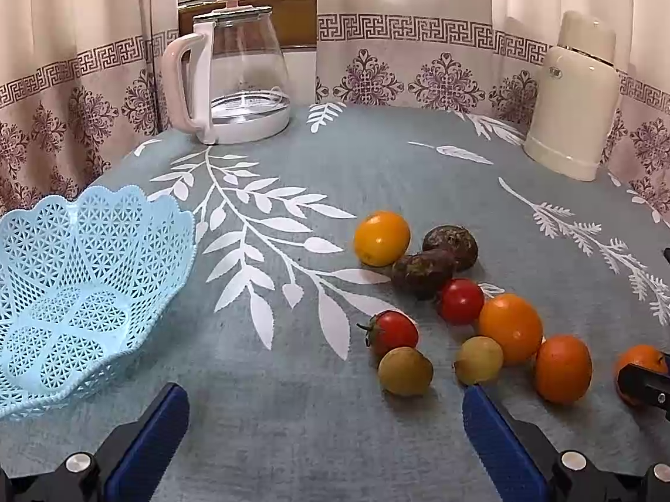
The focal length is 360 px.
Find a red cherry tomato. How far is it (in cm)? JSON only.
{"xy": [462, 297], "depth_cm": 20.6}
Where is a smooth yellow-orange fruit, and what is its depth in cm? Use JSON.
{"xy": [383, 236], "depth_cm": 24.3}
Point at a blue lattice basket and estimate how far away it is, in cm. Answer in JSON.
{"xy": [41, 307], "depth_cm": 21.0}
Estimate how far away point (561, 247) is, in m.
0.28
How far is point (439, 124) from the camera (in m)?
0.51
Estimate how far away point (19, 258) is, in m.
0.22
